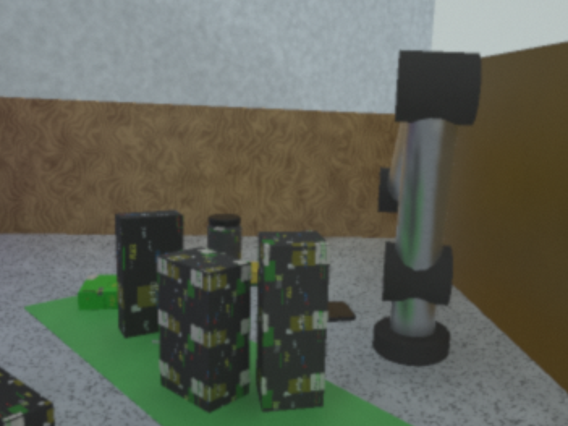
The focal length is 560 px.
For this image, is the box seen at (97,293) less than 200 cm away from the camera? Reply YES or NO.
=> YES
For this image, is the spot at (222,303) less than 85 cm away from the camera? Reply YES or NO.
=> YES
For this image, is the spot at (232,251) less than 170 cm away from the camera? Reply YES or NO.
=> YES
